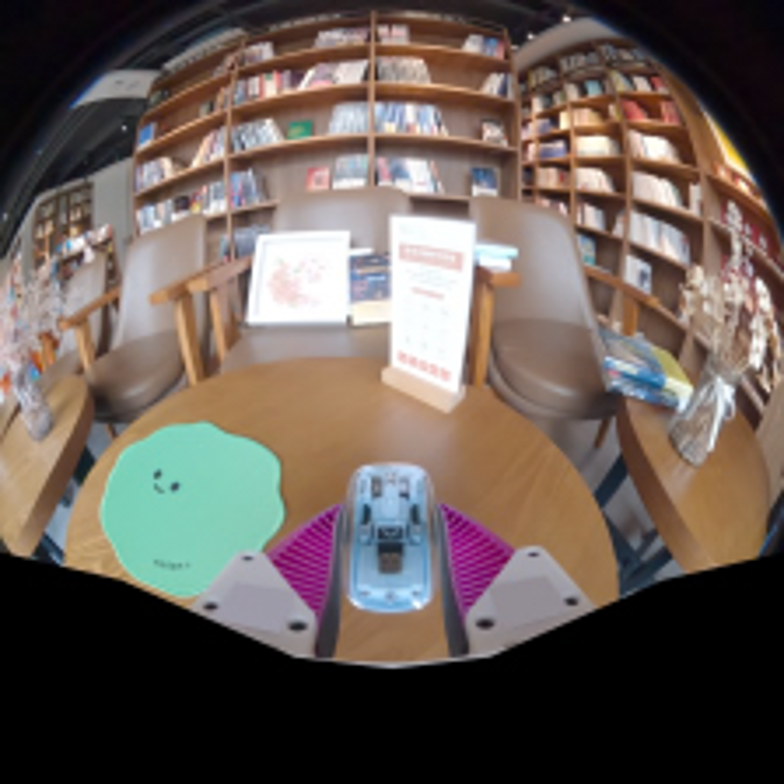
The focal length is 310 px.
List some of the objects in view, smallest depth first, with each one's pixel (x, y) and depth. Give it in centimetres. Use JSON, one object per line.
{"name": "green mouse pad", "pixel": [180, 502], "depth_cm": 23.9}
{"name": "white sign with wooden base", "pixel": [432, 260], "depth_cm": 30.6}
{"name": "brown leather chair", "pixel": [547, 341], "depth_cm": 79.4}
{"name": "white framed picture", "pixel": [299, 278], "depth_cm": 83.4}
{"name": "book", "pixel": [369, 271], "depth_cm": 83.7}
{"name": "brown leather chair", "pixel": [365, 215], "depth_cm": 85.8}
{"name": "book", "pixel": [484, 180], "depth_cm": 151.5}
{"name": "book", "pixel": [316, 180], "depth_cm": 159.0}
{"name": "book", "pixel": [586, 243], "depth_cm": 214.8}

